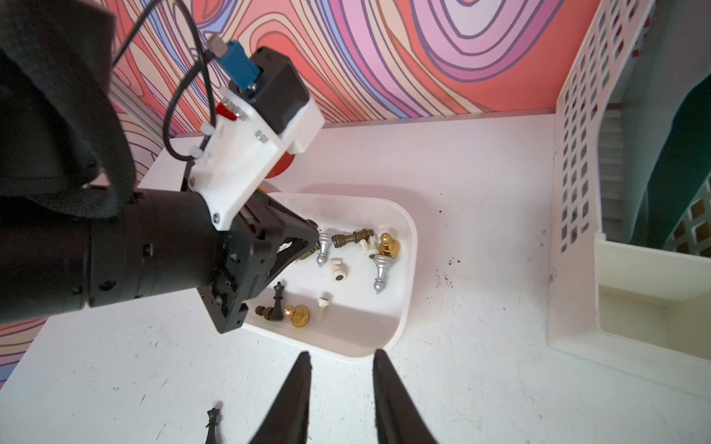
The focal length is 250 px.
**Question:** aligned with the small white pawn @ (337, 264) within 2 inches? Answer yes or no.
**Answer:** no

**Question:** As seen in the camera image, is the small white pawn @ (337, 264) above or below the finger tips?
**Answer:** above

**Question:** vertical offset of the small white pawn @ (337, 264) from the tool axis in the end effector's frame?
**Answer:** 4.5 inches down

